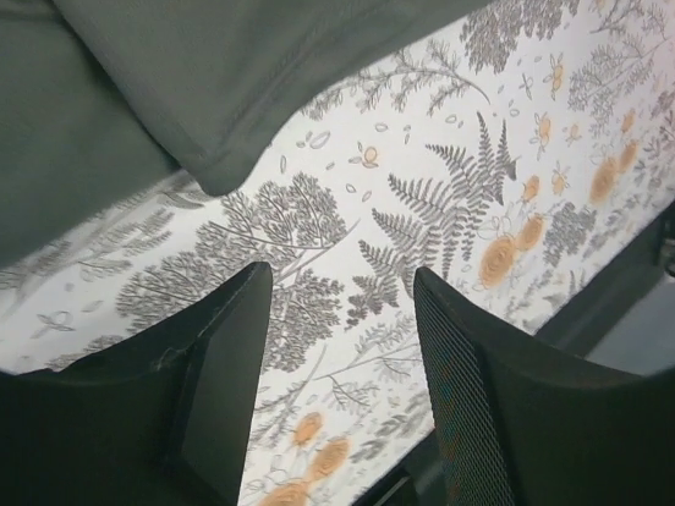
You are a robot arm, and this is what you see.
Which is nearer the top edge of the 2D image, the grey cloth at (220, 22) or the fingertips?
the grey cloth at (220, 22)
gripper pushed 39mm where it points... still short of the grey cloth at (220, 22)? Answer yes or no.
yes
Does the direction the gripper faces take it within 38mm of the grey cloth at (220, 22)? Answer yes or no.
no
